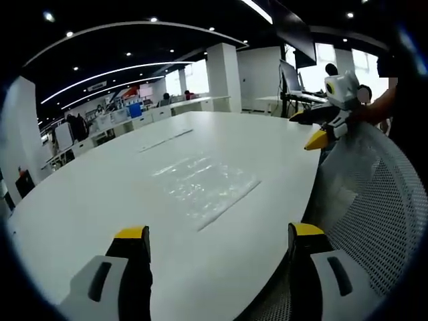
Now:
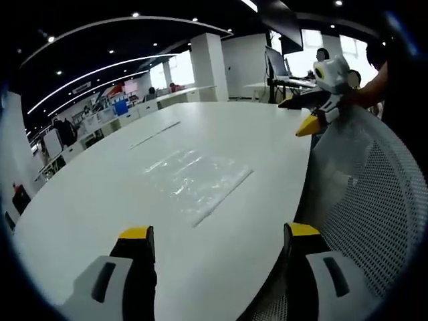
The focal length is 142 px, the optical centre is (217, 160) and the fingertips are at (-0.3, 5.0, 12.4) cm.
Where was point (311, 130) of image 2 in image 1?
[320, 144]
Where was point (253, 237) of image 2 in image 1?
[257, 244]
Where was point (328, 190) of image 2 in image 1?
[332, 207]
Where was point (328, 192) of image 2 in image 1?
[332, 209]
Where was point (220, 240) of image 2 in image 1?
[223, 245]
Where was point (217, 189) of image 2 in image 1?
[224, 197]
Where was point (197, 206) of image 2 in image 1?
[203, 212]
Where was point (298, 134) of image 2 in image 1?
[307, 148]
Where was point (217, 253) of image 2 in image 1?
[219, 257]
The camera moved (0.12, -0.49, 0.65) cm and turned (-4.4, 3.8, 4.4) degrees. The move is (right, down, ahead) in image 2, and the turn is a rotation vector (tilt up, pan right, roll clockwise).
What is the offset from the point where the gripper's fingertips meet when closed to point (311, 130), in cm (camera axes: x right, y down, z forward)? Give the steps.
In image 1: (320, 144)
Lens distortion: too large to triangulate
Estimated depth: about 20.1 cm
Right of the camera: about 16.3 cm
Down from the camera: about -5.2 cm
From the fingertips = (right, down, depth) - fingertips = (16.3, -5.2, 20.1) - (-0.3, 5.0, 12.4) = (16.6, -10.2, 7.7) cm
Would the fingertips close on that exact spot? no
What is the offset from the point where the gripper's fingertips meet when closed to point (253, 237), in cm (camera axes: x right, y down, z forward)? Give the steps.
In image 1: (257, 244)
Lens distortion: too large to triangulate
Estimated depth: about 16.9 cm
Right of the camera: about 4.9 cm
Down from the camera: about 10.5 cm
From the fingertips = (right, down, depth) - fingertips = (4.9, 10.5, 16.9) - (-0.3, 5.0, 12.4) = (5.2, 5.5, 4.5) cm
Would the fingertips close on that exact spot? no
